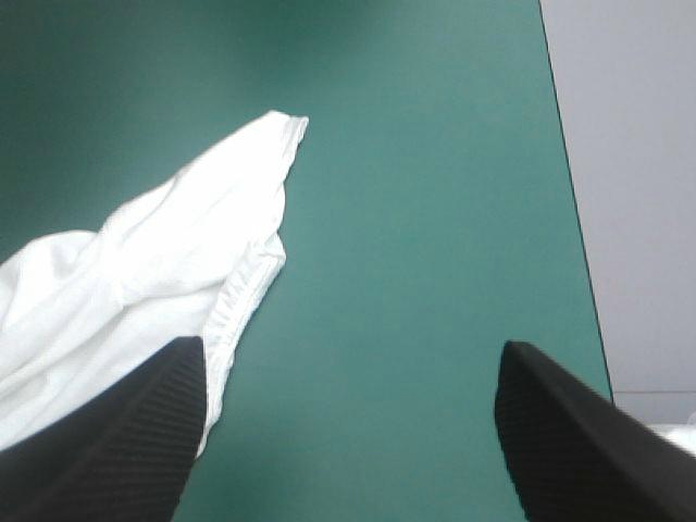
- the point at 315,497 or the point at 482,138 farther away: the point at 482,138
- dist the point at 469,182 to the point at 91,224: 11.9 in
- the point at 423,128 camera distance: 18.8 in
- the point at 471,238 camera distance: 17.5 in
